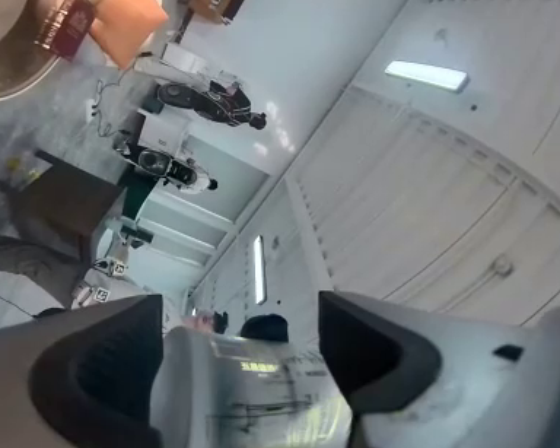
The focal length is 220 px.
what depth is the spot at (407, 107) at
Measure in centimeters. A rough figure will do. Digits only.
214
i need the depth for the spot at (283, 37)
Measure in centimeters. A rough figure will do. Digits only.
263
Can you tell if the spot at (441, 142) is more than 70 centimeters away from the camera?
yes
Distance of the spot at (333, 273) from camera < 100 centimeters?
no
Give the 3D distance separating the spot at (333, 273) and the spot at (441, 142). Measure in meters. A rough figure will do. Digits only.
1.76
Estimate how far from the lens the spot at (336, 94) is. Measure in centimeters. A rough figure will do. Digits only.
336
